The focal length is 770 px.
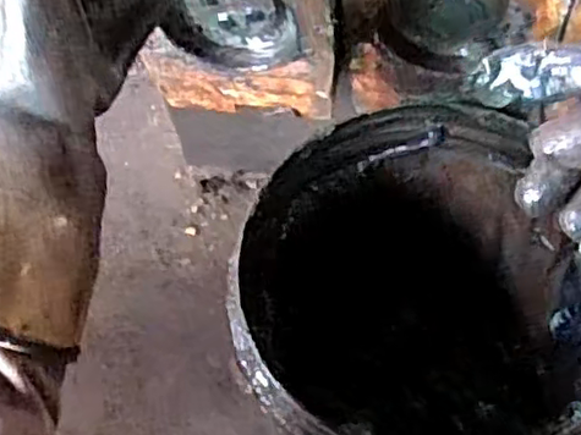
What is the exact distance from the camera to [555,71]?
0.432 m

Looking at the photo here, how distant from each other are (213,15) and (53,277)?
325mm

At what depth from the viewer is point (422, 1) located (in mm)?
554

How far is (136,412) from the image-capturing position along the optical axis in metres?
0.864

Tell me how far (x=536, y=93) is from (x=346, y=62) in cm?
19.2

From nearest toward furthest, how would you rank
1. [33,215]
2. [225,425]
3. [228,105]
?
[33,215]
[228,105]
[225,425]

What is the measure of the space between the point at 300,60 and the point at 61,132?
1.024 ft

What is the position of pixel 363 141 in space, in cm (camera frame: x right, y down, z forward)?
(6.1, -6.3, 63.8)

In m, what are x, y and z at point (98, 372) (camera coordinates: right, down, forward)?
(-0.222, 0.180, 0.893)

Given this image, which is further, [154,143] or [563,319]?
[154,143]

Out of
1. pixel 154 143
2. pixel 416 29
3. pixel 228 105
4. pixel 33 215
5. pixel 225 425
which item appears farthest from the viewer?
pixel 154 143

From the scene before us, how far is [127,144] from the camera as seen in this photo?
1056 mm

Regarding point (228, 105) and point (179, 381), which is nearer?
point (228, 105)

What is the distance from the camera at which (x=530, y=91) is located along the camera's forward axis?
44.4 centimetres

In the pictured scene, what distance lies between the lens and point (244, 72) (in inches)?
24.21

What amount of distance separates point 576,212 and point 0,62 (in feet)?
1.017

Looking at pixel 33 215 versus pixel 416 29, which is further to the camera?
pixel 416 29

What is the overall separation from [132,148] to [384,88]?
1.727 ft

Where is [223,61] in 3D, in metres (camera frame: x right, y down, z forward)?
(-0.053, -0.123, 0.622)

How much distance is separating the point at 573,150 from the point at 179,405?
0.595 meters

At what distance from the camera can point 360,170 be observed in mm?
663

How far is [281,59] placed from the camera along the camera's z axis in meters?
0.595

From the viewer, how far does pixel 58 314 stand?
31.7 cm
